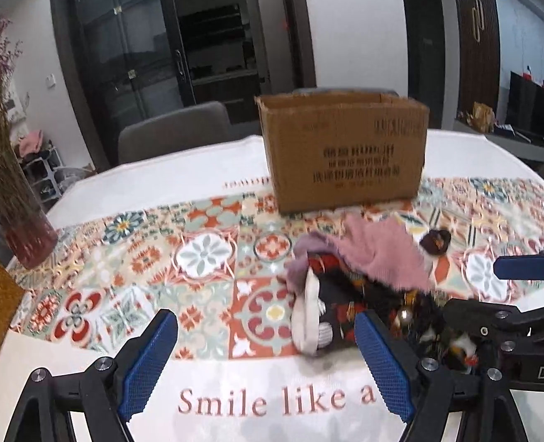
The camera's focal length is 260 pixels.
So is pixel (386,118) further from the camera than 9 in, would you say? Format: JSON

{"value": true}

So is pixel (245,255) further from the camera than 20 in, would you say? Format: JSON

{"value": false}

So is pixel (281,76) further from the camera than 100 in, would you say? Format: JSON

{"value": false}

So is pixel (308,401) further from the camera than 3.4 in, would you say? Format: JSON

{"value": true}

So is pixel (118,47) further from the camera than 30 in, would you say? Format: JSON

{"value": true}

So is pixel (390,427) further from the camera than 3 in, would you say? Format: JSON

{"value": true}

